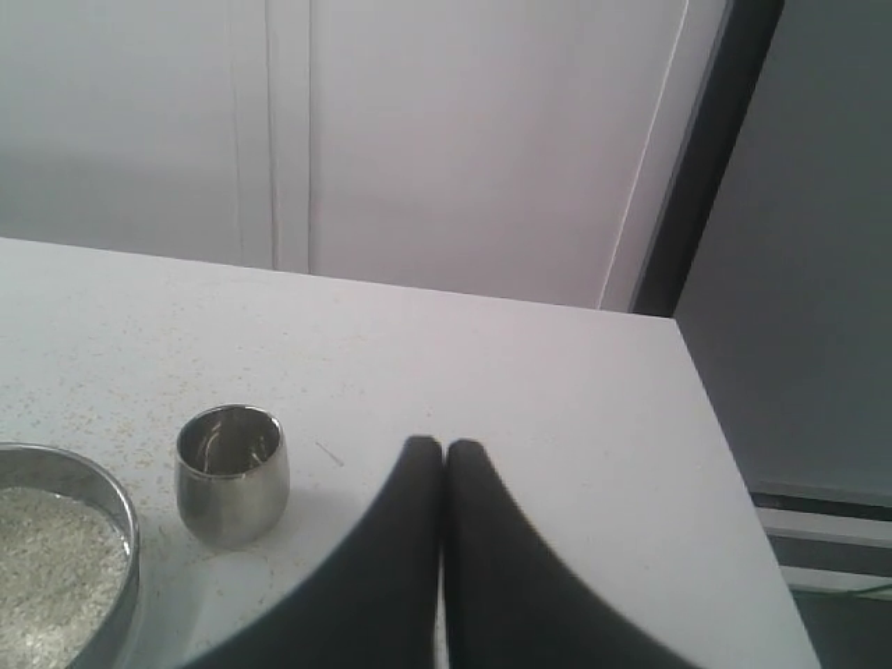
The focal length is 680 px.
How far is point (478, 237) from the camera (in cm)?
112.0
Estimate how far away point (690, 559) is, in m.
0.503
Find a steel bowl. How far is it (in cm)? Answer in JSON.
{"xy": [29, 466], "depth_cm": 47.2}
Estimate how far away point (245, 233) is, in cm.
114.9
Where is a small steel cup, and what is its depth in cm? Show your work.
Location: (233, 477)
Opposite edges: (232, 406), (232, 547)
Size in the image = 547 - 406 = 141 px
Real size ≈ 9.2 cm
Depth = focal length × real size / size in the image = 680 × 9.2 / 141 = 44.4 cm
